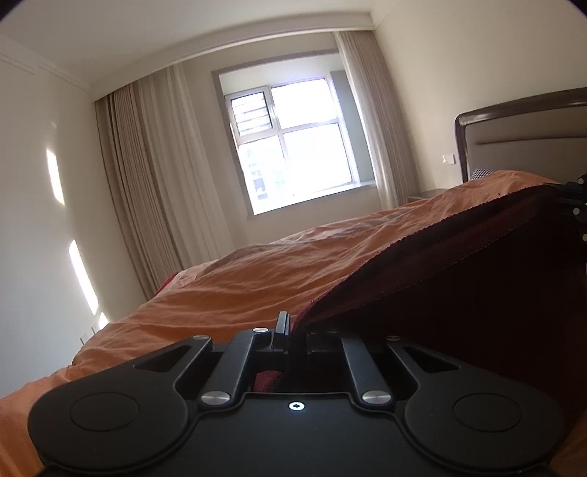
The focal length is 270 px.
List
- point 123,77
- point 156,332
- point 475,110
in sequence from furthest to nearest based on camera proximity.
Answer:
1. point 123,77
2. point 475,110
3. point 156,332

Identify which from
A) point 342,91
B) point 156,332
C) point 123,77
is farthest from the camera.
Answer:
point 342,91

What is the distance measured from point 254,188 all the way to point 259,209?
0.312 meters

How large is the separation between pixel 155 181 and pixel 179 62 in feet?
4.248

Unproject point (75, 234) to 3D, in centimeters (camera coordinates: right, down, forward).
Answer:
(-168.9, -14.1, 160.5)

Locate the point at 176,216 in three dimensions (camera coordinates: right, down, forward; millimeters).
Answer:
(-1173, -356, 2507)

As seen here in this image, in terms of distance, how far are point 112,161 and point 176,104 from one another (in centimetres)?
87.3

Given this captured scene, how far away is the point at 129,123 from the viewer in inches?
86.45

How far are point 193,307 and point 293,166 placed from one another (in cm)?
290.0

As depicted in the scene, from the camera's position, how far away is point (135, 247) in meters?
2.438

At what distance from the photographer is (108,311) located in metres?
1.810

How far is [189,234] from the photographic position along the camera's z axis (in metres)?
2.563

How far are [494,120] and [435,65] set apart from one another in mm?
844

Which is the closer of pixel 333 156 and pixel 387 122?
pixel 387 122

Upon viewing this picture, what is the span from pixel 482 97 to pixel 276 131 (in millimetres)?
2390

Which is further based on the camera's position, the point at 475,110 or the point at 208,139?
the point at 208,139

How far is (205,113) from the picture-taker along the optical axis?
2408 mm

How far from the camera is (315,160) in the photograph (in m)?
3.267

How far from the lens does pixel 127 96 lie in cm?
211.8

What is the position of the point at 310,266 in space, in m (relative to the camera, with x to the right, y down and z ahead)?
(0.034, 0.033, 0.675)

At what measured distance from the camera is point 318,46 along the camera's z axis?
2368mm

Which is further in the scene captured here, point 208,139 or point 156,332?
point 208,139

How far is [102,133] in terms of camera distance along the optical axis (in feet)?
7.007
